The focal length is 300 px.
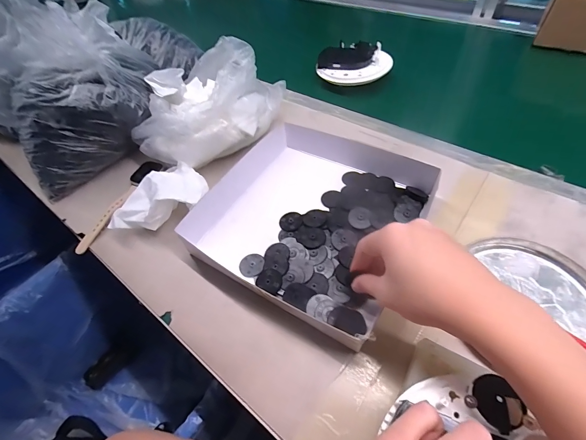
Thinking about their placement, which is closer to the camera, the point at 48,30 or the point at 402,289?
the point at 402,289

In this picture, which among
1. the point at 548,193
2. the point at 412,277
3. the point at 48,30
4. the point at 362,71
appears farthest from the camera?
the point at 362,71

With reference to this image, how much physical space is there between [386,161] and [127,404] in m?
0.743

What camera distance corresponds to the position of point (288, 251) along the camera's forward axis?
1.006ft

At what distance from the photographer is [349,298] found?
0.907ft

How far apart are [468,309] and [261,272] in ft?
0.613

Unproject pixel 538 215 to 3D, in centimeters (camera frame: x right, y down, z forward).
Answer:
(26.3, -0.5, 31.7)

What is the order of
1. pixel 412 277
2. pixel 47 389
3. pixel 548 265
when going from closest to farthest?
1. pixel 412 277
2. pixel 548 265
3. pixel 47 389

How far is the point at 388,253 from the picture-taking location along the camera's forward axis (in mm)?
201

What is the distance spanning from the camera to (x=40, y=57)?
1.310 feet

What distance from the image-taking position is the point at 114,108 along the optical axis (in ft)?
1.187

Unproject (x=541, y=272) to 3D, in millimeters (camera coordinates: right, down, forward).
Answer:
(233, 50, 277)

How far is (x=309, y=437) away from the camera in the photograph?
219mm

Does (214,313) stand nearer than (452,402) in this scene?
No

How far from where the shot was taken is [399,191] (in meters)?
0.340

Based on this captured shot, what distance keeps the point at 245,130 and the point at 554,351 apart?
14.26 inches

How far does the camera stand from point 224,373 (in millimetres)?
251

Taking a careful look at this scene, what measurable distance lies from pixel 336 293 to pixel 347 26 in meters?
1.065

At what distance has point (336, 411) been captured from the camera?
0.747 feet

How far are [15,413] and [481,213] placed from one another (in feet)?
2.949

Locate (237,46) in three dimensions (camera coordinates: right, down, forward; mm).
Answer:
(-76, -237, 404)

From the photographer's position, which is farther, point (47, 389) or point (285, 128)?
point (47, 389)

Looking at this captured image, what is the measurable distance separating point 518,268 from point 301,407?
238 millimetres
